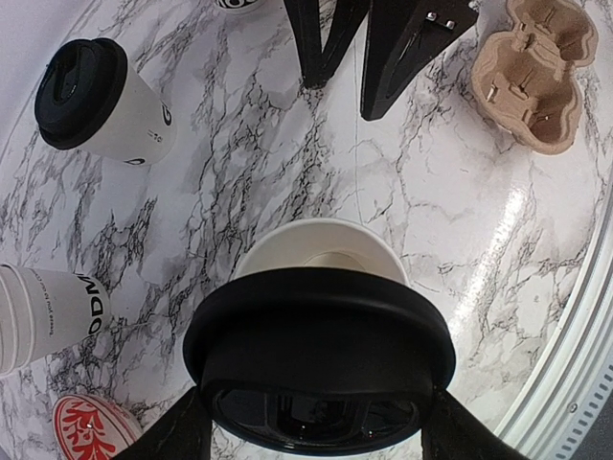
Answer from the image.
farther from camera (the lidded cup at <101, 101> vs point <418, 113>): point <418, 113>
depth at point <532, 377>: 22.8 centimetres
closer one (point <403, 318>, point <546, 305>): point <403, 318>
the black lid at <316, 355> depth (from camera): 6.8 centimetres
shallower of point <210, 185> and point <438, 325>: point <438, 325>
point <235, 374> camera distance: 7.1 centimetres
